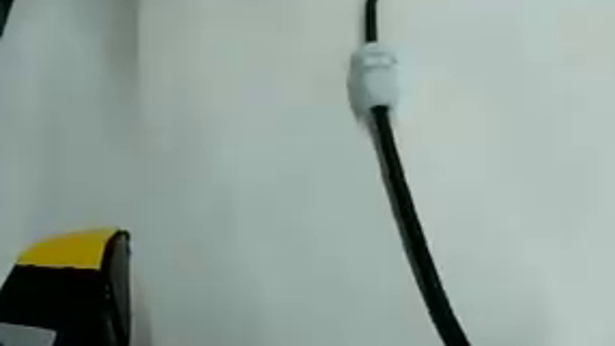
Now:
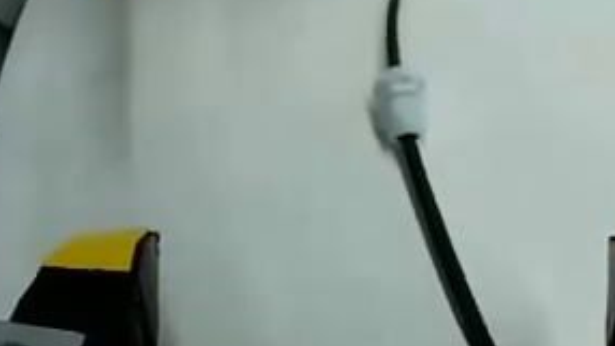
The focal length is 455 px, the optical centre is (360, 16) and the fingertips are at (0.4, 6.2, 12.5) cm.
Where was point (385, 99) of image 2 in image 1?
[359, 73]
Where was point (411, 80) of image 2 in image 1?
[385, 55]
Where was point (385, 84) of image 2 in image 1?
[360, 59]
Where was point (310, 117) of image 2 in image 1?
[295, 94]
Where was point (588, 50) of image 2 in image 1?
[565, 34]
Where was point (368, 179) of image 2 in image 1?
[345, 156]
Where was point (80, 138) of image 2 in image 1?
[80, 107]
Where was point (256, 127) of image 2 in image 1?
[244, 98]
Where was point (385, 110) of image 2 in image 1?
[359, 84]
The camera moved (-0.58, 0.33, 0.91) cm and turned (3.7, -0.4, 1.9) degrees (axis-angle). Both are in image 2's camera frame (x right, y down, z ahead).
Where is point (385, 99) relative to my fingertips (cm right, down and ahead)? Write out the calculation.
Match in image 1: (359, 73)
Lens distortion: too large to triangulate
Depth ≈ 20.2 cm
Right of the camera = (x - centre x) × depth / focal length = (385 - 360) × 20.2 / 455 = 1.1 cm
Down from the camera = (y - centre y) × depth / focal length = (99 - 16) × 20.2 / 455 = 3.7 cm
From the fingertips = (right, down, depth) - fingertips = (1.1, 3.7, 20.2) - (0.4, 6.2, 12.5) = (0.7, -2.5, 7.7) cm
Between the fingers? no
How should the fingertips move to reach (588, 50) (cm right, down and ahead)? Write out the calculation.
Match in image 1: (565, 34)
Lens distortion: too large to triangulate
Depth ≈ 23.3 cm
Right of the camera ≈ 12.8 cm
Down from the camera ≈ 1.9 cm
From the fingertips = (right, down, depth) - fingertips = (12.8, 1.9, 23.3) - (0.4, 6.2, 12.5) = (12.4, -4.3, 10.8) cm
Between the fingers? no
